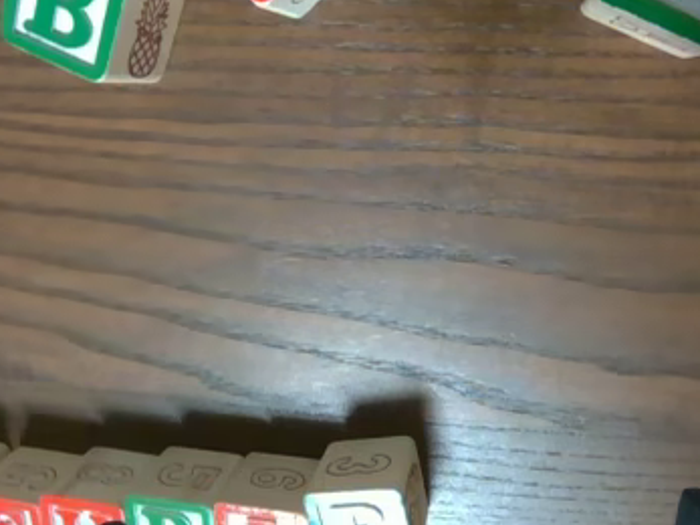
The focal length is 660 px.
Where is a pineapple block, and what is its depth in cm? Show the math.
Position in the image: (93, 11)
Opposite edges: (3, 22), (176, 22)
Apparent size = 176 - 3 = 173 px
True size: about 4.2 cm
Distance = focal length * true size / apparent size = 660 * 4.2 / 173 = 16.0 cm
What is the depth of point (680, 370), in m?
0.191
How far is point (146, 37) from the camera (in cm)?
17.1
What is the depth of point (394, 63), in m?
0.177
